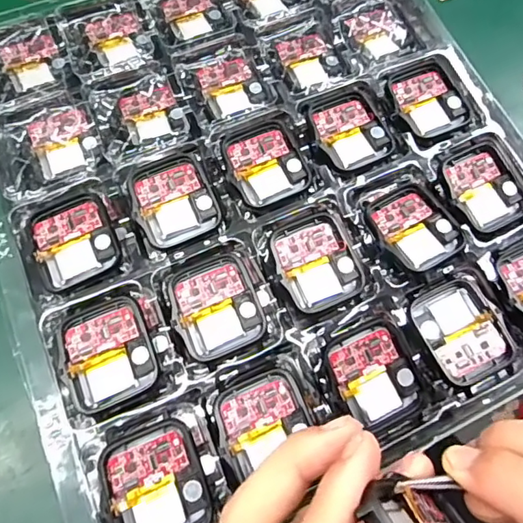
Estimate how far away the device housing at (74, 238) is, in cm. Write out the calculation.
Edge pixels: (35, 261), (111, 228)
Actual span ≈ 3.9 cm
Span in pixels = sqrt((111 - 35)^2 + (261 - 228)^2) = 83 px
Focal length ≈ 510 px
Distance = focal length * actual span / span in pixels = 510 * 3.9 / 83 = 24.0 cm
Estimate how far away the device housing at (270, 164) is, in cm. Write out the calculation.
Edge pixels: (237, 130), (272, 206)
Actual span ≈ 4.3 cm
Span in pixels = sqrt((272 - 237)^2 + (206 - 130)^2) = 84 px
Distance = focal length * actual span / span in pixels = 510 * 4.3 / 84 = 26.1 cm
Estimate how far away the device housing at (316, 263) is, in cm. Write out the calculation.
Edge pixels: (295, 222), (336, 305)
Actual span ≈ 4.4 cm
Span in pixels = sqrt((336 - 295)^2 + (305 - 222)^2) = 93 px
Distance = focal length * actual span / span in pixels = 510 * 4.4 / 93 = 24.1 cm
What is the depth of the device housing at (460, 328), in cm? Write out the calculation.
Edge pixels: (435, 289), (489, 375)
Actual span ≈ 4.6 cm
Span in pixels = sqrt((489 - 435)^2 + (375 - 289)^2) = 102 px
Distance = focal length * actual span / span in pixels = 510 * 4.6 / 102 = 23.0 cm
